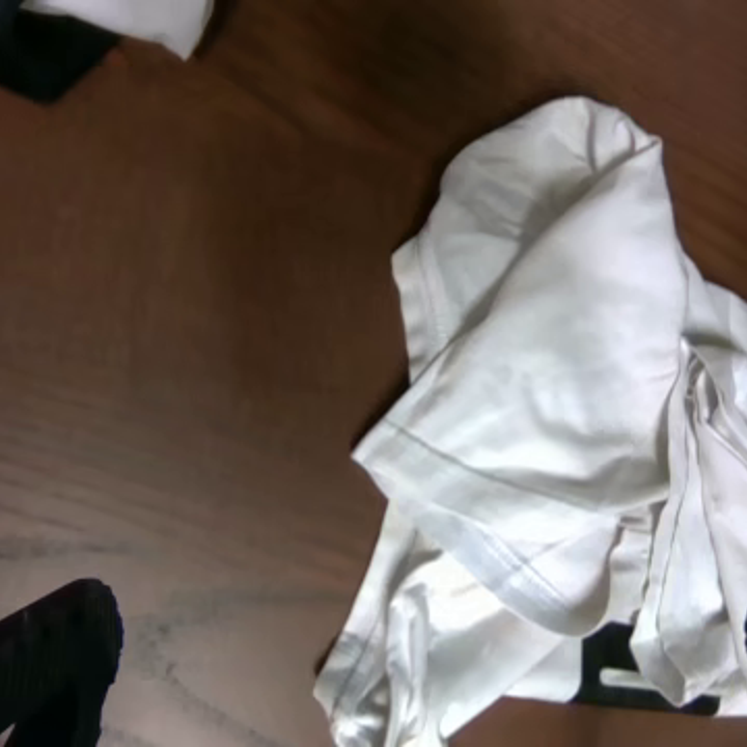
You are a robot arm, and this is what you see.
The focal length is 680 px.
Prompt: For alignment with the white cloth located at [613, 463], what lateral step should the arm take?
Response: 8.2 cm right

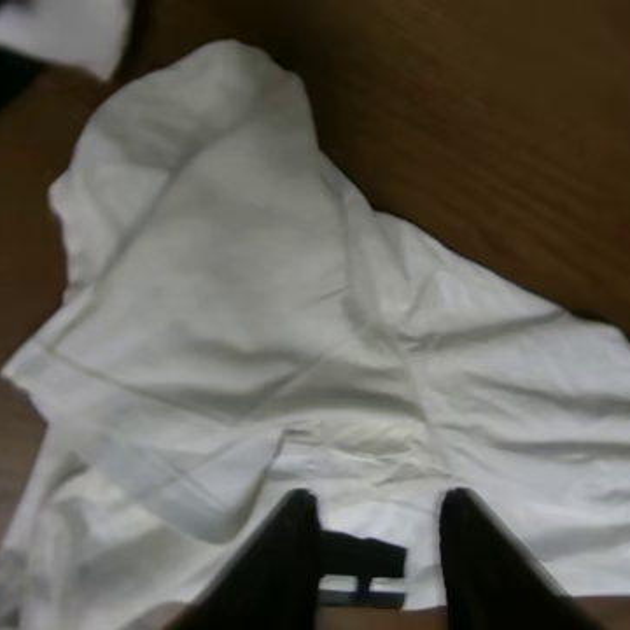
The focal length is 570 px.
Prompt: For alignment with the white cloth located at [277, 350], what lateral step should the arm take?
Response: 5.1 cm left

